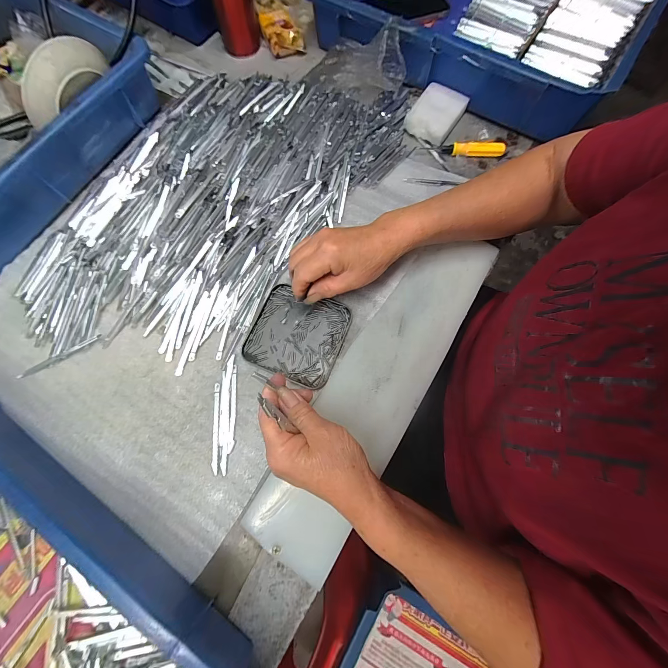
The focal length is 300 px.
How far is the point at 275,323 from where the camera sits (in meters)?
0.344

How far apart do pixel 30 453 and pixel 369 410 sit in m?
0.323

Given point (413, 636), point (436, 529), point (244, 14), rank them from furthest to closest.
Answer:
point (244, 14) → point (413, 636) → point (436, 529)

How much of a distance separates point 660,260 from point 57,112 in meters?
0.563

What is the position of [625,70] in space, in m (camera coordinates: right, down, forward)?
(0.320, -0.289, 0.324)

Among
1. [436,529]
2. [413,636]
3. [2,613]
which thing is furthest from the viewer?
[413,636]

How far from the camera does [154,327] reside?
34.1 cm

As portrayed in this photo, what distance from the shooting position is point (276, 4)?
1.499 ft

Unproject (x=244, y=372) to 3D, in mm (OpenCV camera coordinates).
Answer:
(-99, 43, 326)

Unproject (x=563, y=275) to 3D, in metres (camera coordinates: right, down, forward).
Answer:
(0.185, -0.048, 0.239)

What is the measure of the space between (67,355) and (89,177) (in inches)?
9.64

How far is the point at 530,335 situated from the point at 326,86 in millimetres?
421

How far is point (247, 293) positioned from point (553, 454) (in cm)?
31.9

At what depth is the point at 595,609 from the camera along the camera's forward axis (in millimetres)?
176

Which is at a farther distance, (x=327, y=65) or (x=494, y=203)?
(x=327, y=65)

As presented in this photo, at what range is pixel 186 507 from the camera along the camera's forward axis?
0.938ft

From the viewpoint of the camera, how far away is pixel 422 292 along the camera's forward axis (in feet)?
1.121

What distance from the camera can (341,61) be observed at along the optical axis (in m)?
0.406

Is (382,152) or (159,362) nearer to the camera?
(159,362)

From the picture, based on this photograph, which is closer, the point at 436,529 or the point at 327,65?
the point at 436,529

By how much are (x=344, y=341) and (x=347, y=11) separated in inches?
17.11

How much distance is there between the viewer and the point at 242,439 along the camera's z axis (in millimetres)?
306

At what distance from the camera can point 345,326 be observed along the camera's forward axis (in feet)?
1.108
